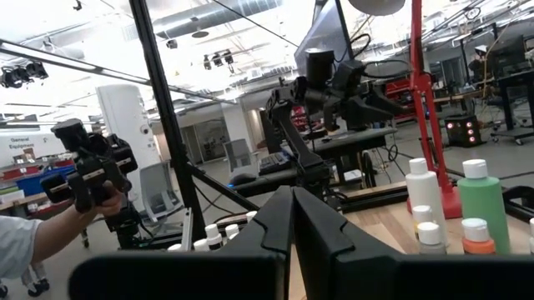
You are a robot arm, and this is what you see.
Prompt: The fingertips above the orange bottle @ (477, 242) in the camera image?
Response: Yes.

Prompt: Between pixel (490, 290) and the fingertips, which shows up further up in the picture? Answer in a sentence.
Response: The fingertips are further up in the picture.

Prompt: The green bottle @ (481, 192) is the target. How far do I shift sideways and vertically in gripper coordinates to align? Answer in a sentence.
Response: It's 28.6 cm to the right and 12.9 cm down in the gripper's frame.

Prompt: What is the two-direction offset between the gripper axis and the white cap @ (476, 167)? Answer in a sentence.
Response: The sideways and vertical offset from the gripper's axis to the white cap @ (476, 167) is 28.8 cm to the right and 10.1 cm down.

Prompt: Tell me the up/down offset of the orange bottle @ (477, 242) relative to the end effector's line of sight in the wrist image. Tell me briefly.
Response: Roughly 17.5 cm down.

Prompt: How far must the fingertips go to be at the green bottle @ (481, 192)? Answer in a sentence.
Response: The gap is 39.2 cm.

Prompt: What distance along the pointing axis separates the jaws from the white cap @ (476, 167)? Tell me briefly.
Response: Approximately 25.8 cm.

